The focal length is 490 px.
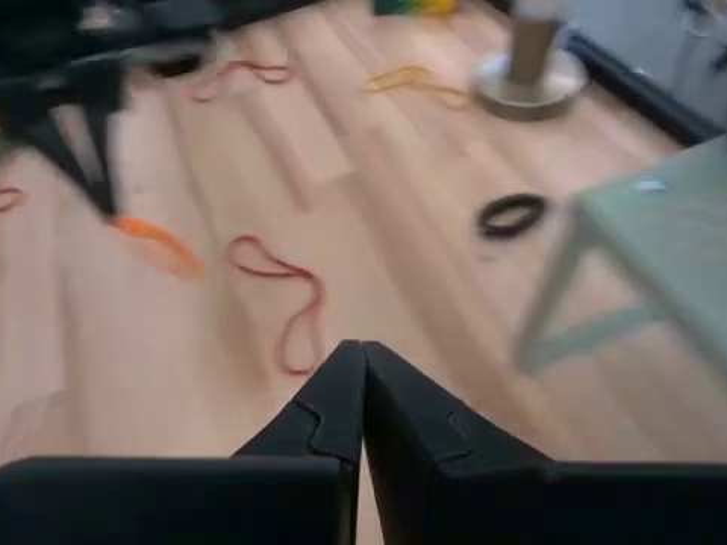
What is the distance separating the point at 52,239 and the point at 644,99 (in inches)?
21.35

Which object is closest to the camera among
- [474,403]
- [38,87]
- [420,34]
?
[38,87]

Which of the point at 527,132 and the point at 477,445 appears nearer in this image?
the point at 477,445

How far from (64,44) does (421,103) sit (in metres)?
0.336

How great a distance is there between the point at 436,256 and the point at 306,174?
0.146 metres

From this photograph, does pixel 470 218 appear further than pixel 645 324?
Yes

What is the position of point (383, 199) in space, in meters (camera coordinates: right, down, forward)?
(0.016, -0.062, 0.419)

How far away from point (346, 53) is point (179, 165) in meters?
0.233

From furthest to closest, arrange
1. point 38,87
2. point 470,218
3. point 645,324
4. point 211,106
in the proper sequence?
1. point 211,106
2. point 470,218
3. point 645,324
4. point 38,87

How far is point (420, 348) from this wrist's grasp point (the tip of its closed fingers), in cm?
23.2

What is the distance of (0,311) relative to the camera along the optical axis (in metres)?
0.373

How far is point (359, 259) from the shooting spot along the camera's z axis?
0.383 meters

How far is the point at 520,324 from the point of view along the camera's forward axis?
343 millimetres

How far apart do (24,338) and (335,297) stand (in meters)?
0.244

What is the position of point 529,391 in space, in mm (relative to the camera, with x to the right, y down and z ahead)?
(103, 74, 315)

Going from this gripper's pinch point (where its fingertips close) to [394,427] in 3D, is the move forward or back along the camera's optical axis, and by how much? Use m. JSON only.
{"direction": "back", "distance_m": 0.035}

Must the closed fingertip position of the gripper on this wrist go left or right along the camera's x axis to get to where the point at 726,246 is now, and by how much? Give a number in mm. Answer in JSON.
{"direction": "right", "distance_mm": 129}

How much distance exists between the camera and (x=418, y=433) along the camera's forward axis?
65 mm

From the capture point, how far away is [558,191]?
1.352ft

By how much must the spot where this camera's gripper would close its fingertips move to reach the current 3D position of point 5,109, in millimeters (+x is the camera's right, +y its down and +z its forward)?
(-171, -97, 108)

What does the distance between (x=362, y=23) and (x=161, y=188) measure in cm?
32.6

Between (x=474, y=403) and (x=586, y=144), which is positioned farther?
(x=586, y=144)

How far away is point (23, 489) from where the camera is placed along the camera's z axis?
32mm

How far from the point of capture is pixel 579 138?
0.446m

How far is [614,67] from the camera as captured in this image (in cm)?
47.6

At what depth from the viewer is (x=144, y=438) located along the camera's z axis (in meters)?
0.308

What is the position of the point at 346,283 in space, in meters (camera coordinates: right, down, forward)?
(-0.014, 0.009, 0.370)
